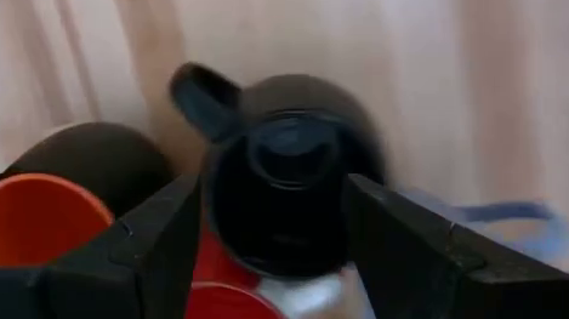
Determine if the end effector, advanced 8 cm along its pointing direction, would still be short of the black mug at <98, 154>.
yes

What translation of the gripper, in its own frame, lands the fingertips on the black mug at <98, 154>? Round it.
Shift 9 cm to the left, 4 cm down and 11 cm forward.

